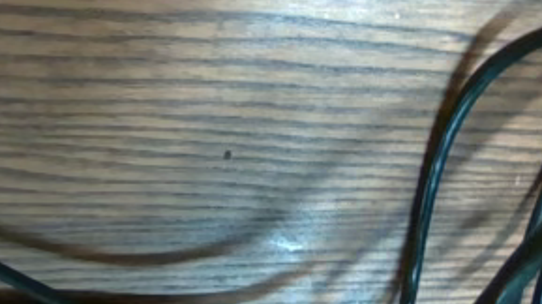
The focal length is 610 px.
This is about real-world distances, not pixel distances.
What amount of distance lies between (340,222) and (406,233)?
21mm

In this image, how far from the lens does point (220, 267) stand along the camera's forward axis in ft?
0.60

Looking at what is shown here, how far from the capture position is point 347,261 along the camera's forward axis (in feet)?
0.62

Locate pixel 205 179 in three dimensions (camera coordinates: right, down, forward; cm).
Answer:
(-1.8, 0.8, 17.4)

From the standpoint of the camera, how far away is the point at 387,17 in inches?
6.35

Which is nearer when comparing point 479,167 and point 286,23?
point 286,23

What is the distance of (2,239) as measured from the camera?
175 millimetres

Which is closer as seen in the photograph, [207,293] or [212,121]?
[212,121]

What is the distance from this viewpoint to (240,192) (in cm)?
17.6

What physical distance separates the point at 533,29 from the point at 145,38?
10.6 cm

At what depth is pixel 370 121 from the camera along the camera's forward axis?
17.2 centimetres

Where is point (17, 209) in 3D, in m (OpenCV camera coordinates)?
(-0.070, 0.016, 0.172)

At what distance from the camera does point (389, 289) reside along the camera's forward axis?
0.19 meters

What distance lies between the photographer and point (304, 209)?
180mm

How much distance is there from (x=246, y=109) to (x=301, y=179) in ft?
0.09

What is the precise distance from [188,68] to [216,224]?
0.05m

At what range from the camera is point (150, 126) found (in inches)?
6.57

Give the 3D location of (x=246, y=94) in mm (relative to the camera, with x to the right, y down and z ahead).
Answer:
(-6, -16, 166)

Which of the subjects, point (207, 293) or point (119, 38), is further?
point (207, 293)

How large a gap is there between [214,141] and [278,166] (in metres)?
0.02

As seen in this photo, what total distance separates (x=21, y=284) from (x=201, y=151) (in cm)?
6.5
